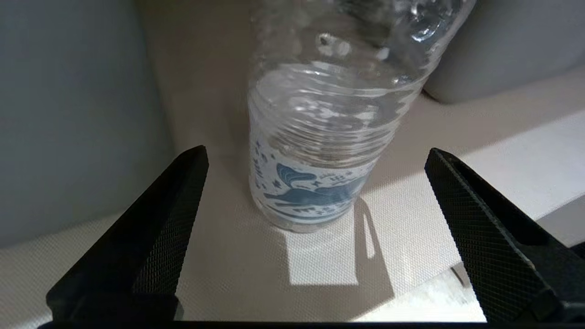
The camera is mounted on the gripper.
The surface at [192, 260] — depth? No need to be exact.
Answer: 0.20 meters.
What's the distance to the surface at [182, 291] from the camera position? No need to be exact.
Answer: 0.19 meters.
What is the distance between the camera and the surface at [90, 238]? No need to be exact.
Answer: 0.20 meters.
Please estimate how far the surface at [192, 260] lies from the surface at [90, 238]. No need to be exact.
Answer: 0.07 meters.
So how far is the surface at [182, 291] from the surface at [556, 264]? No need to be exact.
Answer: 0.19 meters.
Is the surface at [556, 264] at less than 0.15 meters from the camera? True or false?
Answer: True.
